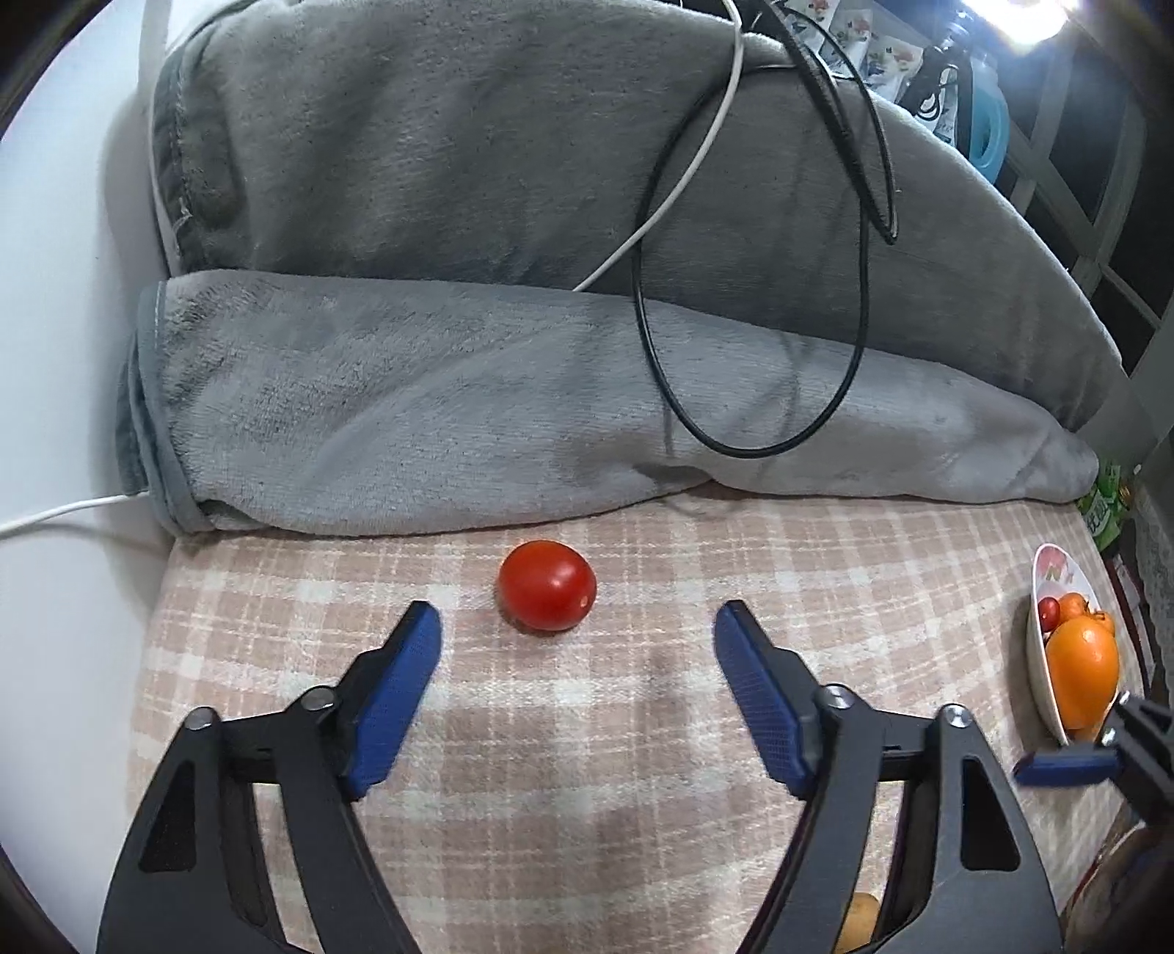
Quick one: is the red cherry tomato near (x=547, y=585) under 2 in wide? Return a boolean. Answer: True
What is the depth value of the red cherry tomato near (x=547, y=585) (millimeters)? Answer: About 140 mm
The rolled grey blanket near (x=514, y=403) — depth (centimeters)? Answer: About 16.3 cm
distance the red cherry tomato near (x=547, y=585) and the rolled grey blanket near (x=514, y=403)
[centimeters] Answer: About 6.7 cm
